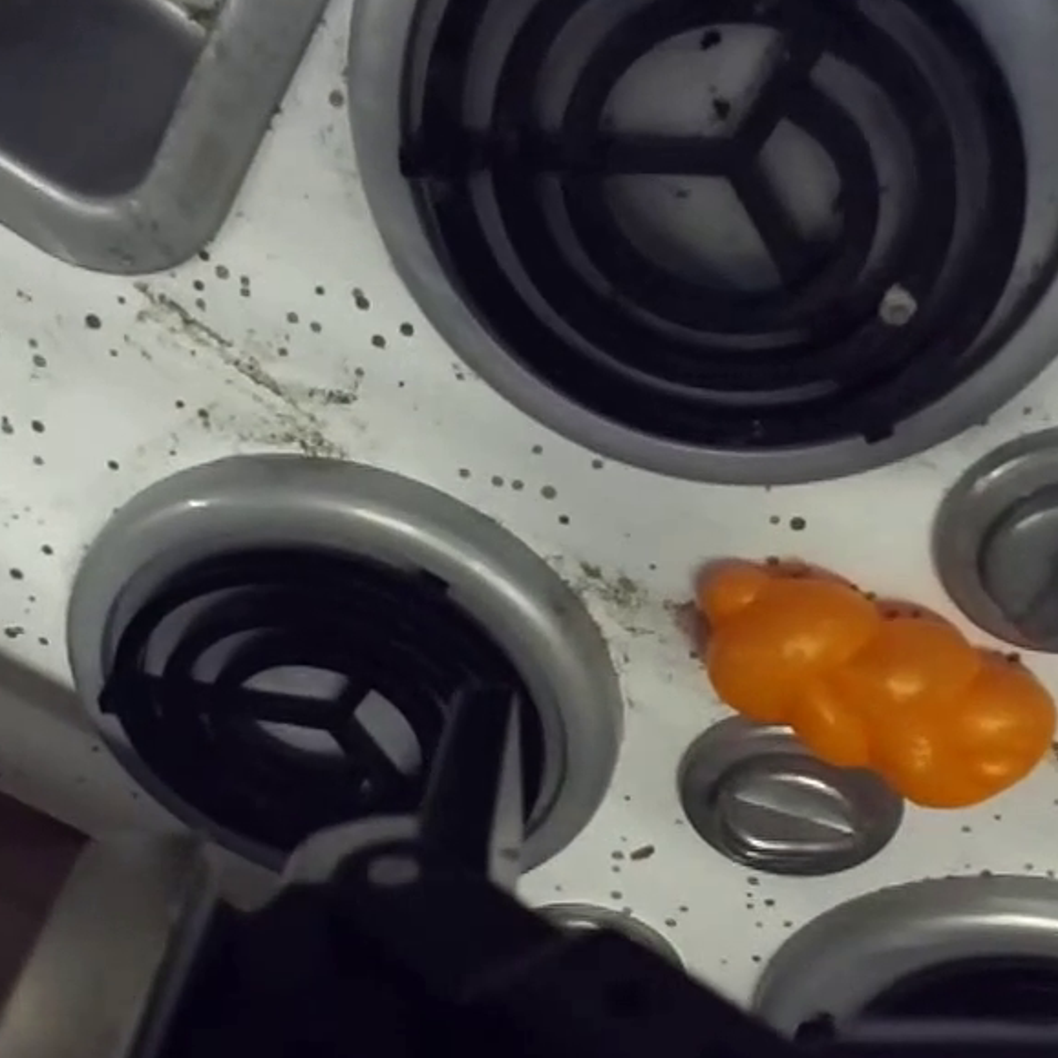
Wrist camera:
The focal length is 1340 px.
Operator: Grasp planning: width of the orange toy at pixel (850, 669) (centimetres)? Leave out the unit.
Robot: 3.6
Operator: depth from camera for the orange toy at pixel (850, 669)
Report lengths in centimetres. Leave out the unit.
Robot: 27.3
Operator: How long do you think the orange toy at pixel (850, 669) is (centimetres)? Leave out the unit.
Robot: 7.8
